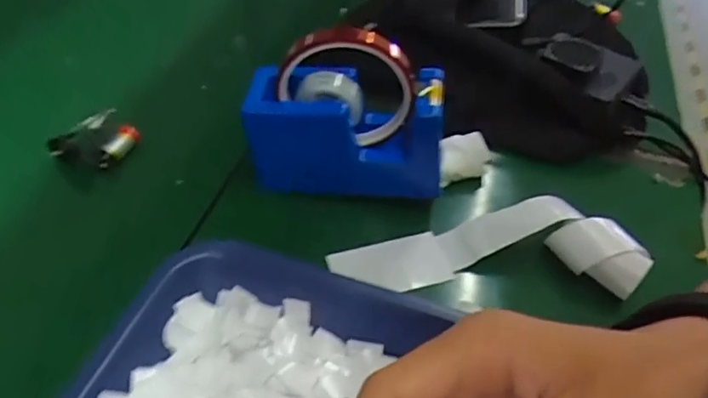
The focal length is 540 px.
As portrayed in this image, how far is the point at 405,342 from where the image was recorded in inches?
11.85

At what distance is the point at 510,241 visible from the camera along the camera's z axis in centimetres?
35.5

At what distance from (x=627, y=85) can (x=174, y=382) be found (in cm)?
41.0

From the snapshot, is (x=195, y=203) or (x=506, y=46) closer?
(x=506, y=46)

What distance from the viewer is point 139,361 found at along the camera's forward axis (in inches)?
10.98

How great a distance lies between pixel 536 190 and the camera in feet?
1.49

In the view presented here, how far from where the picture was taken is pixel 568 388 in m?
0.18

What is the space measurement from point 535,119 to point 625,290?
150 mm

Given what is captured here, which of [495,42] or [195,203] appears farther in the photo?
[195,203]

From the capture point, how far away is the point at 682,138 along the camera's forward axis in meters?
0.47

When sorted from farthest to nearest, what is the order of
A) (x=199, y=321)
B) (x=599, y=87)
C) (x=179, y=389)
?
(x=599, y=87)
(x=199, y=321)
(x=179, y=389)

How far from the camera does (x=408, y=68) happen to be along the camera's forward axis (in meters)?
0.34

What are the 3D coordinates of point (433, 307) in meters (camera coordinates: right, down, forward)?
(0.043, 0.059, 0.293)

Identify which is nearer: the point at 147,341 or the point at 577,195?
the point at 147,341

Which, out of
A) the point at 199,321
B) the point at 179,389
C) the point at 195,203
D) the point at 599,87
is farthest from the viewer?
the point at 195,203

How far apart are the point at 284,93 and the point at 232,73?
0.21 meters

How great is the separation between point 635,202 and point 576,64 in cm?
13.9

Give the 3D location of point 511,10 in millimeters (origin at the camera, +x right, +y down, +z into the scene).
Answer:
(152, -181, 520)

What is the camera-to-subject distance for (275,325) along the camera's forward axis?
1.014 ft

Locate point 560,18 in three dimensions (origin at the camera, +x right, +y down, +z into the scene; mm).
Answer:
(183, -161, 480)

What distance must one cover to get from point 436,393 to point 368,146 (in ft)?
0.72

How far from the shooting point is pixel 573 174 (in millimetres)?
455

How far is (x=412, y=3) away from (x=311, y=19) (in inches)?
8.17
